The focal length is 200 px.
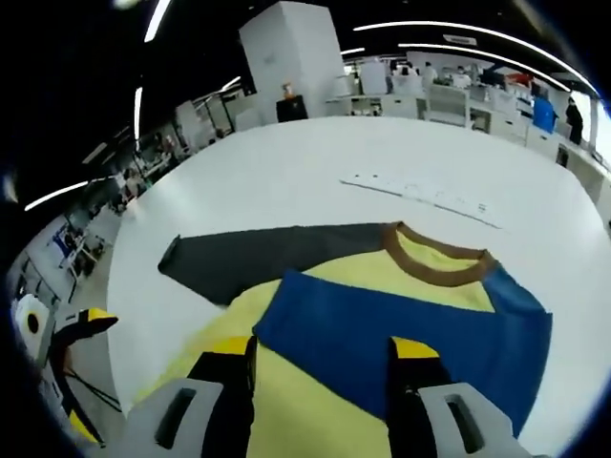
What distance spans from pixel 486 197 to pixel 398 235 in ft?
0.66

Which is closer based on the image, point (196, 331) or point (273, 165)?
point (196, 331)

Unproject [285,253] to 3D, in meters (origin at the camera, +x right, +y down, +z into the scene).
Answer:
(-0.040, 0.011, 0.259)

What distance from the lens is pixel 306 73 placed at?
6.293ft

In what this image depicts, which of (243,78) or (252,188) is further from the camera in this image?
(243,78)

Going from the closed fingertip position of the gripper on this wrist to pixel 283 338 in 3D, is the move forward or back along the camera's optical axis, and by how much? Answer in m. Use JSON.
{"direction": "forward", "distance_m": 0.045}

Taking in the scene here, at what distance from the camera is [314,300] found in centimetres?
19.6

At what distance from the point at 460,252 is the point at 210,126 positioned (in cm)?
600.1

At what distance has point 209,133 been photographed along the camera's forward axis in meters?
4.30

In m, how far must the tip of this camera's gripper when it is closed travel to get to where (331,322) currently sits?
0.05

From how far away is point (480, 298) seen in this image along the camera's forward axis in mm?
146

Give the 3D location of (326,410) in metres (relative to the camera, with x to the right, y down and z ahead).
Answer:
(0.008, 0.132, 0.121)

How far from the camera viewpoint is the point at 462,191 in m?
0.27

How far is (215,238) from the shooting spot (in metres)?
0.33

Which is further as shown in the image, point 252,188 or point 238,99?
point 238,99

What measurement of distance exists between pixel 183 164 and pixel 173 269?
4.391 ft

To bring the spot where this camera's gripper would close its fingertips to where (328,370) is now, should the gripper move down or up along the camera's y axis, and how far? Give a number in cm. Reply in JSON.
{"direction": "down", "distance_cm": 4.9}

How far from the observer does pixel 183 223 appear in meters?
0.42

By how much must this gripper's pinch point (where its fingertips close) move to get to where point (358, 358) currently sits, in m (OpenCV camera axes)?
(0.023, 0.038, 0.018)

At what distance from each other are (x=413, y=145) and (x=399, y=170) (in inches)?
6.60

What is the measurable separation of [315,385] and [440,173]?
396 millimetres

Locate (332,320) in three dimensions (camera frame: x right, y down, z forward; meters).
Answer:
(0.015, 0.069, 0.176)

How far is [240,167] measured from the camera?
59.9cm

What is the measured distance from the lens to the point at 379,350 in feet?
0.48

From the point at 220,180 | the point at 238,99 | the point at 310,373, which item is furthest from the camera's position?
the point at 238,99

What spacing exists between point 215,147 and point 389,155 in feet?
4.28

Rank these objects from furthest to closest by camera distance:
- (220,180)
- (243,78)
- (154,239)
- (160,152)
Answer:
(160,152), (243,78), (220,180), (154,239)
